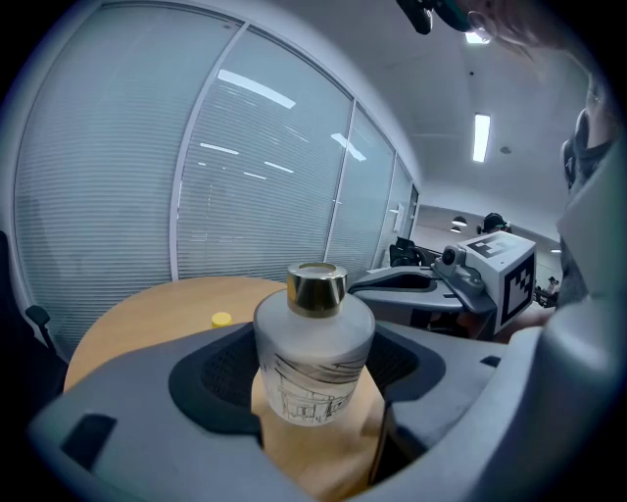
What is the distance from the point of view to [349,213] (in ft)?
4.46

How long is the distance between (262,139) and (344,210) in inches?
34.25

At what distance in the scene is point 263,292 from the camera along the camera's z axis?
0.69m

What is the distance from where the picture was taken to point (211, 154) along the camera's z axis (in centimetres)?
55.6

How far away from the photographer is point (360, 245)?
1.66 m

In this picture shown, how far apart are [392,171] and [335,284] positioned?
7.530ft

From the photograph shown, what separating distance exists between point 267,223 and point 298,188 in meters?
0.31

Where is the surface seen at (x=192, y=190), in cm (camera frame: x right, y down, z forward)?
(-57.4, -28.7, 55.6)

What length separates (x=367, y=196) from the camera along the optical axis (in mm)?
1499

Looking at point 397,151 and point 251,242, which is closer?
point 251,242

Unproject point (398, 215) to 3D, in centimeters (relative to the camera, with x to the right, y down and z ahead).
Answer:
(141.0, -60.5, 224.8)

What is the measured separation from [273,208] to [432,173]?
3963 millimetres

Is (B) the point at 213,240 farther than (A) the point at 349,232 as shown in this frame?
No

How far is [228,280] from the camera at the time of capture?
71.6 cm

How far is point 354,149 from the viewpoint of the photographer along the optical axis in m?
1.17

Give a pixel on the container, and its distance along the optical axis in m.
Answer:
[313, 358], 0.051 m

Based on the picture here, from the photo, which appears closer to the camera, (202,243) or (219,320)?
(219,320)

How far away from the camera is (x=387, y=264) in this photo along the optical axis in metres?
2.48
